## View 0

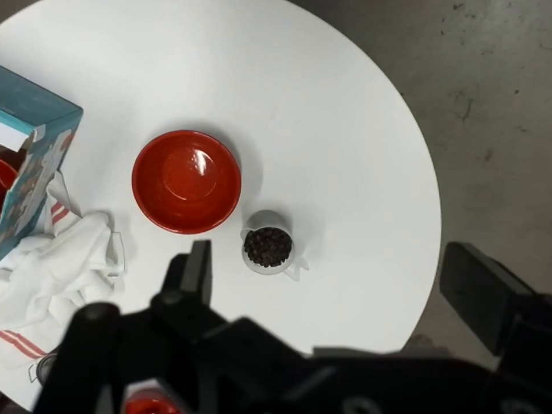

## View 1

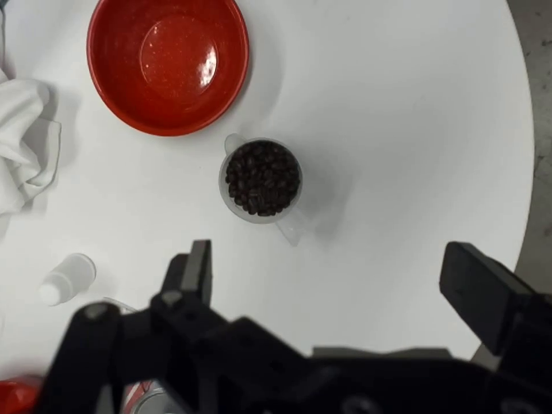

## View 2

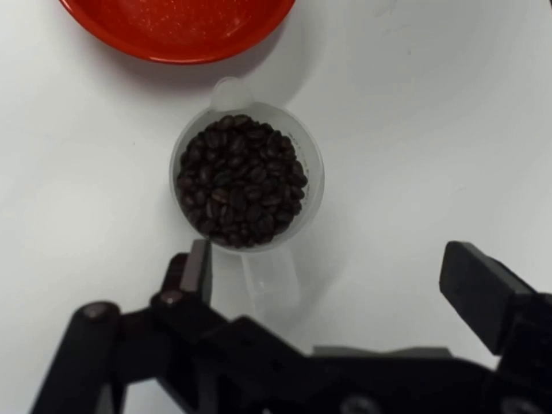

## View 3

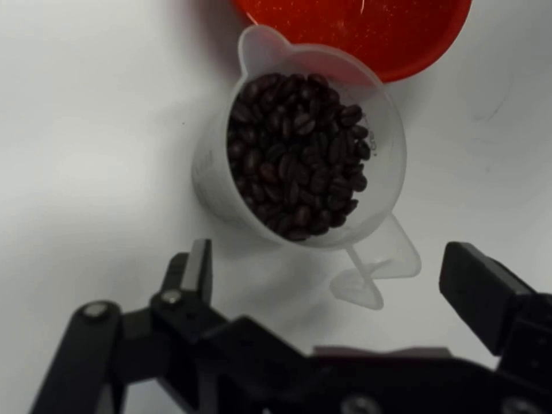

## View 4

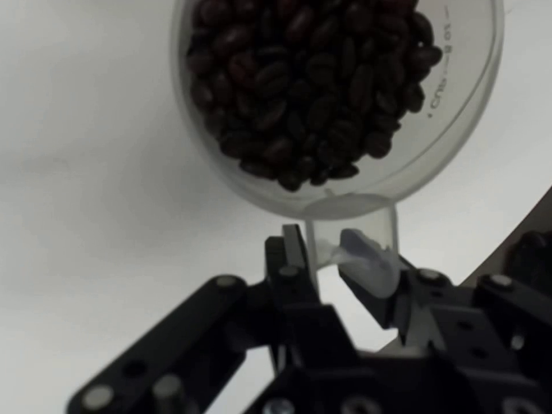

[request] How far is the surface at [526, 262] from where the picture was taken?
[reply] About 1747 millimeters.
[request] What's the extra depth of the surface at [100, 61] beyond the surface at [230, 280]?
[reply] About 93 millimeters.
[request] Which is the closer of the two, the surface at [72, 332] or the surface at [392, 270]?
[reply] The surface at [392, 270].
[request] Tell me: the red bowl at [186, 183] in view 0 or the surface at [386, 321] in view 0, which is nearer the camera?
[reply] The red bowl at [186, 183] in view 0.
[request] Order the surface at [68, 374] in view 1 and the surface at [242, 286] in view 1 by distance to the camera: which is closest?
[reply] The surface at [68, 374] in view 1.
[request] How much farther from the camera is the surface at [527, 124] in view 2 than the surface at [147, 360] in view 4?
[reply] 272 millimeters.
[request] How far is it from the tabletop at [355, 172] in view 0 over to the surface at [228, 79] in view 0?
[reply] About 250 millimeters.
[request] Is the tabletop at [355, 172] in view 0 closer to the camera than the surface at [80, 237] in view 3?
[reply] Nope.
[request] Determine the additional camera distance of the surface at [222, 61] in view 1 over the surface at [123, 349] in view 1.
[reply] About 349 millimeters.
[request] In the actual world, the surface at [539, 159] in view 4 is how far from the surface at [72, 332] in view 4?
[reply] About 372 millimeters.
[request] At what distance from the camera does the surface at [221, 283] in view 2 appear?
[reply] About 301 millimeters.
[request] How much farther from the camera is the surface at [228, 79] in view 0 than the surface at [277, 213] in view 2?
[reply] 391 millimeters.
